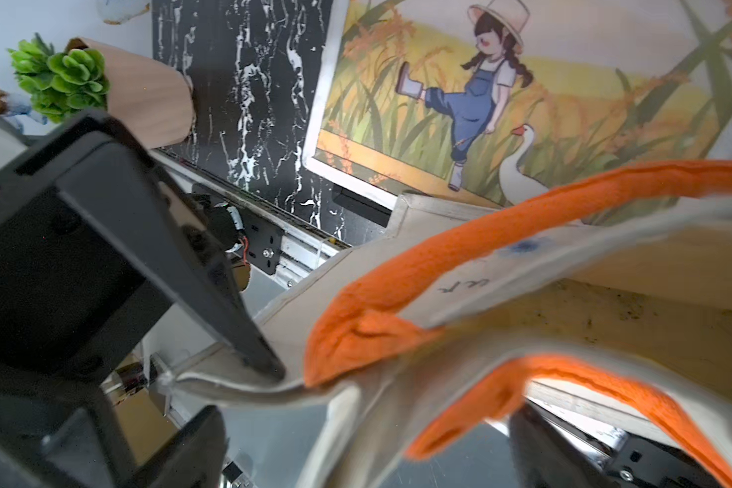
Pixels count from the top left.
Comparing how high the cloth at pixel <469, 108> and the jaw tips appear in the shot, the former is higher.
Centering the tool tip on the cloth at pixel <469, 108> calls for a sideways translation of 83 mm right.
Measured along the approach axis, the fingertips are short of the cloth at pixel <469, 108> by 230 mm.
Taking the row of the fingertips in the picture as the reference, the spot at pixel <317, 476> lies below it.
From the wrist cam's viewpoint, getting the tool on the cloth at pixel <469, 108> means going up.
